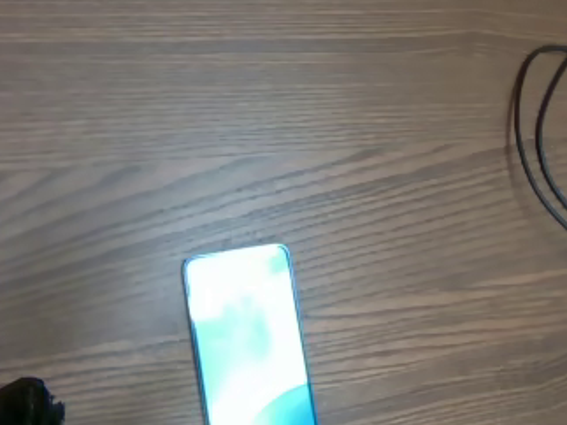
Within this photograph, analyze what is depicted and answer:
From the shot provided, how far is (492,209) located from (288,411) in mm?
241

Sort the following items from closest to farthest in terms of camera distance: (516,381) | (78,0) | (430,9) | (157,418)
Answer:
(157,418), (78,0), (516,381), (430,9)

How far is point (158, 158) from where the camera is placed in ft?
1.37

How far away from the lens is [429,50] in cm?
49.2

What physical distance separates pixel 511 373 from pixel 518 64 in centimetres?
28.0

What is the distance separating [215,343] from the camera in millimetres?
400

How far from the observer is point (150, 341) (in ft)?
1.30

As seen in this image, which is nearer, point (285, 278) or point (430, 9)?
point (285, 278)

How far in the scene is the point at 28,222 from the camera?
38.9cm

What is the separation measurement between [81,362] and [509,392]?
13.09 inches

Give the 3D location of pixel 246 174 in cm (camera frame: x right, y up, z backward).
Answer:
(-2.7, 2.8, -43.2)

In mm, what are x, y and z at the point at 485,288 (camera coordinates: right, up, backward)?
(170, -64, -468)

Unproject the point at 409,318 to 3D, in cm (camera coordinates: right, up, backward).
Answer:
(10.1, -8.4, -44.6)

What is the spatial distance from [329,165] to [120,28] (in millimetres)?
184

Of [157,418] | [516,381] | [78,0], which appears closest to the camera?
[157,418]

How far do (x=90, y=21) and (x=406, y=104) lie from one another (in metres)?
0.25

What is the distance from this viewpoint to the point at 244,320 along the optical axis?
0.41 meters

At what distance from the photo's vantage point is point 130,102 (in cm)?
41.9

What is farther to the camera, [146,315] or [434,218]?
[434,218]

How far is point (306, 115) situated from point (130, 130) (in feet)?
0.44

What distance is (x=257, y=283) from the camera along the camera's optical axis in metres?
0.41

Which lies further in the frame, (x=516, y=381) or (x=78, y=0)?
(x=516, y=381)

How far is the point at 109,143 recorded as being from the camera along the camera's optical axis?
41.1cm
